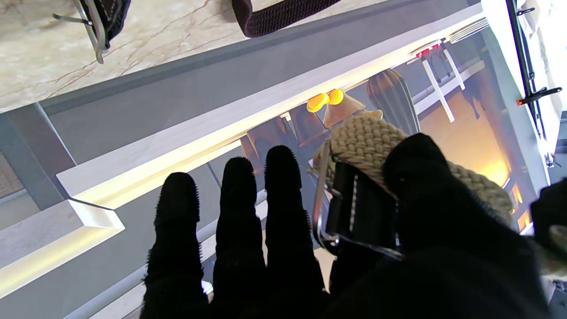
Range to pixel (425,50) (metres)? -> 0.654 m
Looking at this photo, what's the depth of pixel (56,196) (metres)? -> 0.278 m
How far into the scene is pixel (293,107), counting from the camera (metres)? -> 0.436 m
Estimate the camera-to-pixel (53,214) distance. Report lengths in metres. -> 0.275 m
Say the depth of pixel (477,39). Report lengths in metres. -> 0.798 m
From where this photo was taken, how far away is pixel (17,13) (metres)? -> 0.145 m
